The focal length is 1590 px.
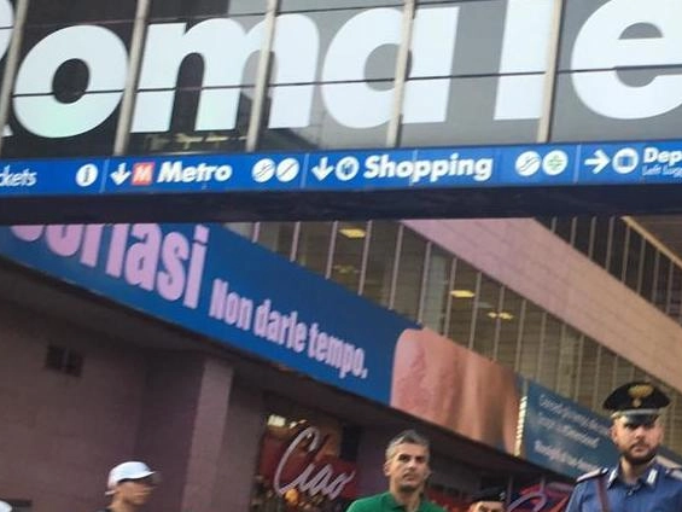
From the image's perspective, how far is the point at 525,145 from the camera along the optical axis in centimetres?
1225

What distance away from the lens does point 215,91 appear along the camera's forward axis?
13825mm

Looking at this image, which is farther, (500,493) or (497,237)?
(497,237)

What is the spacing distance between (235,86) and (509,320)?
13.5m

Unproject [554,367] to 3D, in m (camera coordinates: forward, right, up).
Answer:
(28.08, 3.79, -1.98)

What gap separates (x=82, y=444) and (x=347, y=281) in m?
4.76

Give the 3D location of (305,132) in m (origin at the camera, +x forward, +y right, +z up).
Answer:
(13.32, -0.29, 1.04)

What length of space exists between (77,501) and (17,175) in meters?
5.55

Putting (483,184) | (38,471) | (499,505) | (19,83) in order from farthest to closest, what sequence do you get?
(38,471) → (19,83) → (483,184) → (499,505)

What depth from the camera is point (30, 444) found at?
17.5 m

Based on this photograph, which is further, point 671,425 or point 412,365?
point 671,425

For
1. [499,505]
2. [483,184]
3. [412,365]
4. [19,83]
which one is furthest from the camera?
[412,365]

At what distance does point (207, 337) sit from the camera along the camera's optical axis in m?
18.1

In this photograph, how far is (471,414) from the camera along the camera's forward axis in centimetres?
2434

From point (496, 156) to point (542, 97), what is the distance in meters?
0.68

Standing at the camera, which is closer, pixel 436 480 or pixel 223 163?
pixel 223 163

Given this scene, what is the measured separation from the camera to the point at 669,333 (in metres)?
34.5

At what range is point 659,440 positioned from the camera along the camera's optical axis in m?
5.57

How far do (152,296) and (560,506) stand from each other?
5.48 metres

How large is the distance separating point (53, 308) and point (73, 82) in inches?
153

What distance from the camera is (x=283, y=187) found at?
507 inches

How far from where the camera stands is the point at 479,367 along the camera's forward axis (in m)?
24.9

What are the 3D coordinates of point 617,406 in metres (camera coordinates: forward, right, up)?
(5.60, 0.98, -0.53)
